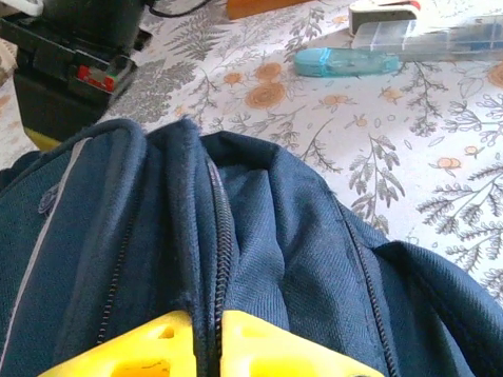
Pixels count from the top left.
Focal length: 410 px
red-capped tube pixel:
not found
the blue tube located at x=346, y=62 span across:
26mm
